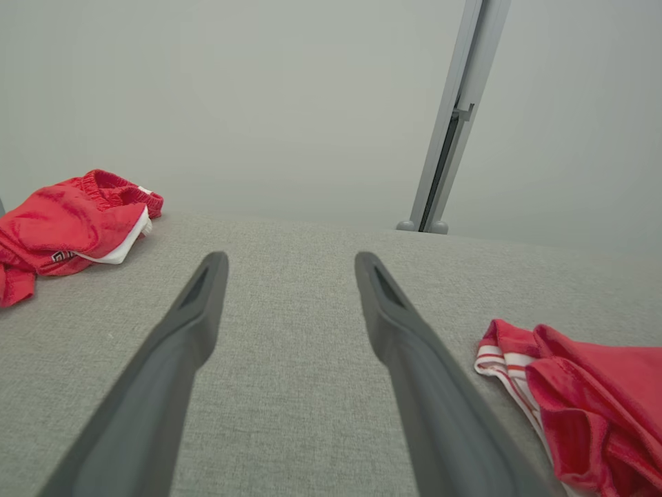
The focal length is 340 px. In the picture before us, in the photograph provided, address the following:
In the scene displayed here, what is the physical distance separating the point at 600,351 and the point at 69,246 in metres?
0.43

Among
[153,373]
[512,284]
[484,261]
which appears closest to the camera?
[153,373]

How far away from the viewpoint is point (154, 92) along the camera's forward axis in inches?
24.81

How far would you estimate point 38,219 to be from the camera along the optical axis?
1.019ft

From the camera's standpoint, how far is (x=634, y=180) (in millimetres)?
782

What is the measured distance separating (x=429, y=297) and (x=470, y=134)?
1.745 ft

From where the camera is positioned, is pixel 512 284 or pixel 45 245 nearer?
pixel 45 245

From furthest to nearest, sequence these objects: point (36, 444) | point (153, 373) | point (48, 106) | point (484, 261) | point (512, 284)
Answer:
point (48, 106)
point (484, 261)
point (512, 284)
point (36, 444)
point (153, 373)

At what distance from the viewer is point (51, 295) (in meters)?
0.27

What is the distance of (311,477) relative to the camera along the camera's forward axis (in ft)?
0.59

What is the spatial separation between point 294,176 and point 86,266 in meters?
0.49

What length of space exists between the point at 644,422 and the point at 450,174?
0.66 meters

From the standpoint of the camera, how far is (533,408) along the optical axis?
21.5 centimetres

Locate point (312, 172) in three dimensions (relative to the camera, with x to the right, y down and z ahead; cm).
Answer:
(-4.5, -16.8, 73.5)

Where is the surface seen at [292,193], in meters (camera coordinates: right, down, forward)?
(-0.090, -0.125, 0.758)

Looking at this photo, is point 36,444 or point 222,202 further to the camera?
point 222,202

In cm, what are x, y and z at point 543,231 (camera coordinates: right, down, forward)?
(51.1, -4.1, 84.8)

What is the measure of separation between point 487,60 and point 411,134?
0.19 m

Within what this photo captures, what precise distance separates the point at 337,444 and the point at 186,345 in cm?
15.9

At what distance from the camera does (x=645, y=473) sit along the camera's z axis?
160mm

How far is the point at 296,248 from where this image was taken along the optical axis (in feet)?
1.26

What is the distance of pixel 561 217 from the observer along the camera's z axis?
82.9cm

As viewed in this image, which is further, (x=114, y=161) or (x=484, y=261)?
(x=114, y=161)
